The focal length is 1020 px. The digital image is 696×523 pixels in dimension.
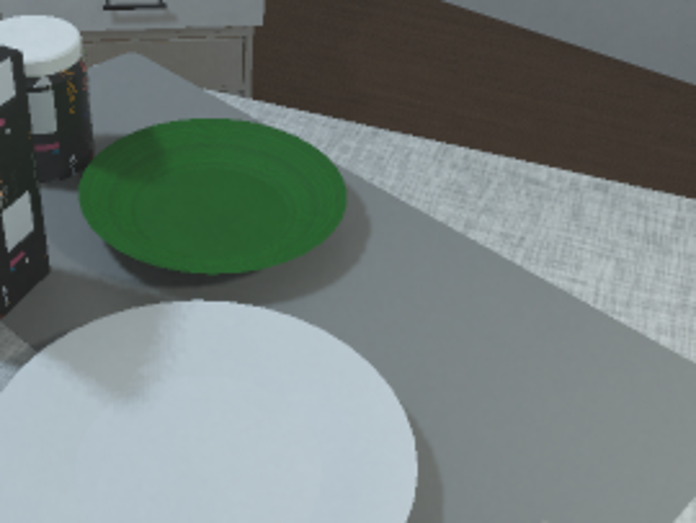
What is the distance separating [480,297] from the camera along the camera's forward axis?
2.435 feet

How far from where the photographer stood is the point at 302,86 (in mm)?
2856

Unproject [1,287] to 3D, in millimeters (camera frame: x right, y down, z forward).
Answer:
(-231, 17, 663)

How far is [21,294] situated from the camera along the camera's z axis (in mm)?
691

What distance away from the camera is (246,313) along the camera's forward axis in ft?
2.22

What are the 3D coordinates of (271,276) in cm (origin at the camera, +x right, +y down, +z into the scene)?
(-5.6, 1.1, 73.8)

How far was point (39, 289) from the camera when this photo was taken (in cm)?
70.3

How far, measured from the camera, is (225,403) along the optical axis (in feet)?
2.07

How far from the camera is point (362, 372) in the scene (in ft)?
2.11

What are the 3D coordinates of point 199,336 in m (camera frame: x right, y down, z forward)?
(-0.098, 0.049, 0.664)

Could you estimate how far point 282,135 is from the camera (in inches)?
33.19

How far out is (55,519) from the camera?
54.4 cm

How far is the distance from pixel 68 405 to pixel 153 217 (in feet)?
0.67
